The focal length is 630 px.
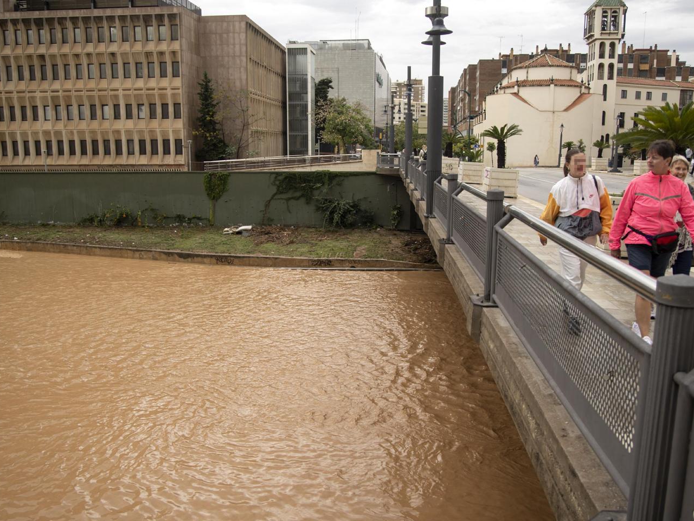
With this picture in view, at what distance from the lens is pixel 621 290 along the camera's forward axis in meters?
7.29

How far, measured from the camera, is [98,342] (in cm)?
1201

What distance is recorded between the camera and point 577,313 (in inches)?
136

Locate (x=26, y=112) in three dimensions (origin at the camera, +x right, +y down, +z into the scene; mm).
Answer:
(-28550, -13152, 55512)

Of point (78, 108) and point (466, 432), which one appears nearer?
point (466, 432)

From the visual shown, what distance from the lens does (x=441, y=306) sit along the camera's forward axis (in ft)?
48.0

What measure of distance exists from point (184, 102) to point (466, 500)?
2039 inches

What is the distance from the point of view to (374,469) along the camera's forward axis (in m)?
6.90

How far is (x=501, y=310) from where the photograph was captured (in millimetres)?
5839

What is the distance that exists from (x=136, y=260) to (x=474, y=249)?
56.3 feet

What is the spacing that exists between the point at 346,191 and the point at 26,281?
1277 cm

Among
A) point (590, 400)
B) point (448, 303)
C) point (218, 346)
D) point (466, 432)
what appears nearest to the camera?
point (590, 400)

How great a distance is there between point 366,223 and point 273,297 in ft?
35.4

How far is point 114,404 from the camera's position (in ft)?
29.4

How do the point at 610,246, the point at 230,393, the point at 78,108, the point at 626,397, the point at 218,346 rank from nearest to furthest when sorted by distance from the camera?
the point at 626,397, the point at 610,246, the point at 230,393, the point at 218,346, the point at 78,108

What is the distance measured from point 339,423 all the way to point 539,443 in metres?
4.53

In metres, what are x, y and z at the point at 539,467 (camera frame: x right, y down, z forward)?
(1.19, 1.28, 3.93)

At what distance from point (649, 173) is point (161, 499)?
5.62 metres

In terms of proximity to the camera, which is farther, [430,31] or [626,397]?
[430,31]

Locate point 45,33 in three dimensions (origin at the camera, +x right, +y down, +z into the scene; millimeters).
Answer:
(-25918, -19489, 53598)

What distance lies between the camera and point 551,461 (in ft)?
11.8

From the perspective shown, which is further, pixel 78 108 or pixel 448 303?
pixel 78 108

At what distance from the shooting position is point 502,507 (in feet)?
19.9
